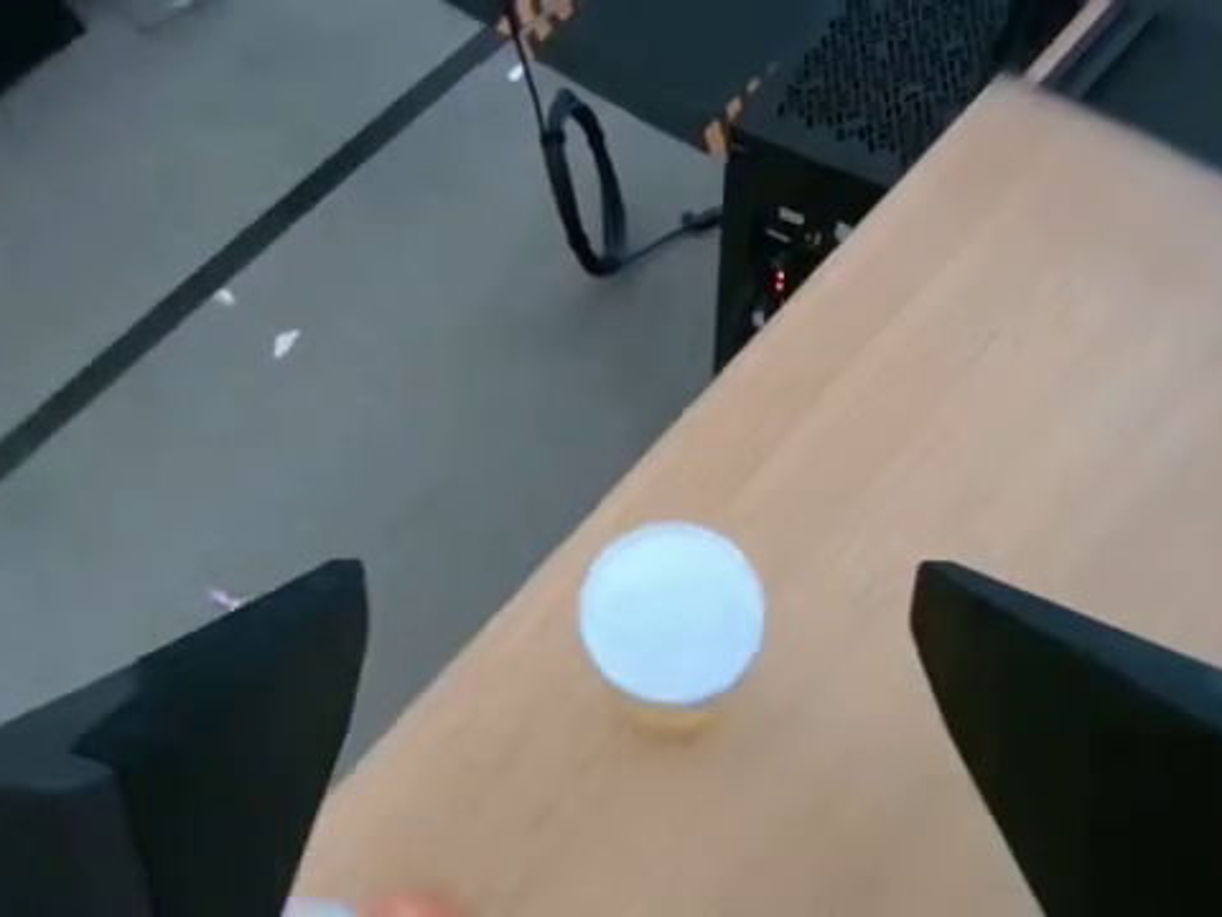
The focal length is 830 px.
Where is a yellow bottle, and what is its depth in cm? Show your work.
Position in the image: (670, 620)
Edge pixels: (602, 550), (735, 684)
Span in pixels = sqrt((735 - 602)^2 + (684 - 550)^2) = 189 px
Physical span: about 2.6 cm
Distance = focal length * physical span / span in pixels = 830 * 2.6 / 189 = 11.4 cm
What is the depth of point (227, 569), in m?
1.326
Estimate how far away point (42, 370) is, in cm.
154.7
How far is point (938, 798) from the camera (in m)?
0.158
